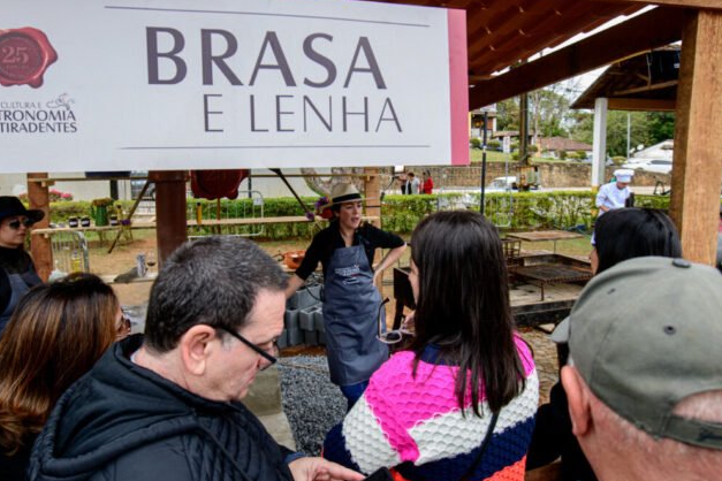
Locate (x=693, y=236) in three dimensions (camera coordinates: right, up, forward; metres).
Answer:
(1.62, 0.03, 2.55)

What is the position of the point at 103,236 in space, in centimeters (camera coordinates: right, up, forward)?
(-674, 13, 1266)

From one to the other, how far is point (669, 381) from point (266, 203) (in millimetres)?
14271

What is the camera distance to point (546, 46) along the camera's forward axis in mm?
4103

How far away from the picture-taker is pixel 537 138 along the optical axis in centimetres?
5199

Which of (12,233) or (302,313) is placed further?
(302,313)

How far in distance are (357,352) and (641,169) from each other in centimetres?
3424

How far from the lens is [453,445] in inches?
53.1

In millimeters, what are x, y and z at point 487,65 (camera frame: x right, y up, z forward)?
(1227, 1734, 4853)

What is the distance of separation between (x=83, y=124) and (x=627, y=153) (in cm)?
5576

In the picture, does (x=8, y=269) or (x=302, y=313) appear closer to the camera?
(x=8, y=269)

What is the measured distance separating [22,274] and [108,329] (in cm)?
166

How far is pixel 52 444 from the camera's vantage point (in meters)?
1.03

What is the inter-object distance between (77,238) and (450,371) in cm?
1170

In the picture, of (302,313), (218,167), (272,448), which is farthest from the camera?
(302,313)

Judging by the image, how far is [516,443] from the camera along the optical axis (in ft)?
4.81

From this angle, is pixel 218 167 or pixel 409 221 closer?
pixel 218 167

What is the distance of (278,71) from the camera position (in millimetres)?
1828

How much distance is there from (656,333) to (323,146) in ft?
4.55

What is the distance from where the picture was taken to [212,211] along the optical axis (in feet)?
44.3

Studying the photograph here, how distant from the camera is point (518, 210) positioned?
16390mm

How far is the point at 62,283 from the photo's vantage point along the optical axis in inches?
63.6

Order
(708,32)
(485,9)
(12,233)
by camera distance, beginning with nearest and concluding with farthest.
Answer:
(708,32), (12,233), (485,9)
